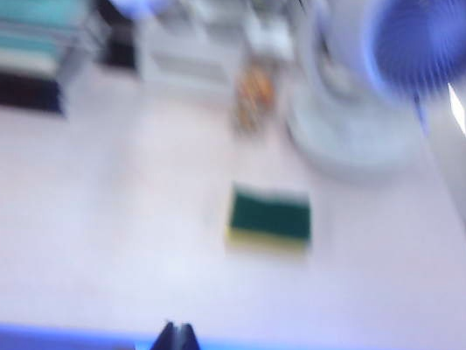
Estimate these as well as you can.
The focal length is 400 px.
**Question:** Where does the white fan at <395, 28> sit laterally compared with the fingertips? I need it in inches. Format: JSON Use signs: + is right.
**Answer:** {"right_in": 7.8}

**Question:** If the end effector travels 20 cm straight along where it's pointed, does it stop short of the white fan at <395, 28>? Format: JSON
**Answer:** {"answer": true}

